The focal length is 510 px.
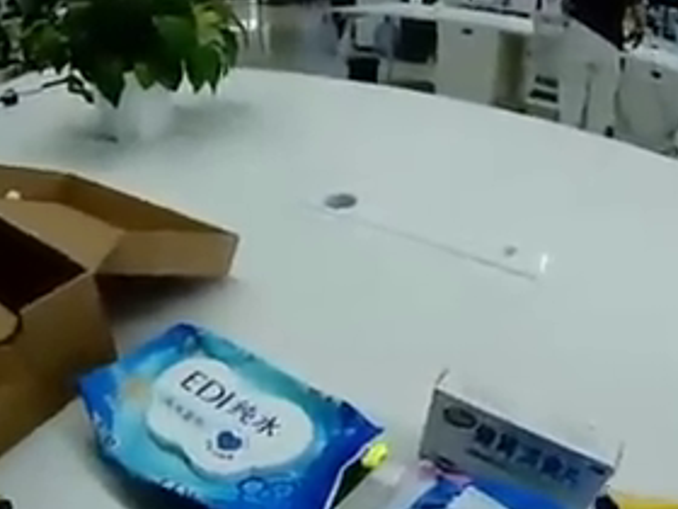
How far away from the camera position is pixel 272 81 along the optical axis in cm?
118.4

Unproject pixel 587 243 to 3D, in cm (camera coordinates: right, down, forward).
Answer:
(29.1, -1.6, 54.9)

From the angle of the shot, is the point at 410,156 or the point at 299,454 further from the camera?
the point at 410,156

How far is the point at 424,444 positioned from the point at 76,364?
0.249m

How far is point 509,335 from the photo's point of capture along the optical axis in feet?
1.354

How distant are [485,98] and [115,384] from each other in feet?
10.162

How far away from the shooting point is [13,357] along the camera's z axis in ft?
0.917

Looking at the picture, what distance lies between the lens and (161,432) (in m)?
0.273

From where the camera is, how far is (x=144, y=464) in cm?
25.6

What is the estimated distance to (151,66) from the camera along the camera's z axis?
0.724 metres

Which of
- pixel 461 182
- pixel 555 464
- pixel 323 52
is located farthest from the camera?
pixel 323 52

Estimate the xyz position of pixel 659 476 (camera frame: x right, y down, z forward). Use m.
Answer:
(0.230, 0.151, 0.283)

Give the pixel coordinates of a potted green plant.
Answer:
(136, 49)

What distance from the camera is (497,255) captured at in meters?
0.520

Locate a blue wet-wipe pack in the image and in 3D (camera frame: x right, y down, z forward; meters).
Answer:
(228, 430), at (-0.063, 0.102, 0.279)

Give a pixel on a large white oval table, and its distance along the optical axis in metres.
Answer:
[543,292], 0.466 metres

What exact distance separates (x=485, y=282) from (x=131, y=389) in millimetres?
332

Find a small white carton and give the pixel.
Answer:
(519, 444)

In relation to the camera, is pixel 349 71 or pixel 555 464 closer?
pixel 555 464

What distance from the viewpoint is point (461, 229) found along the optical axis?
0.569 m

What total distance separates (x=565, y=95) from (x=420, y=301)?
2.559m
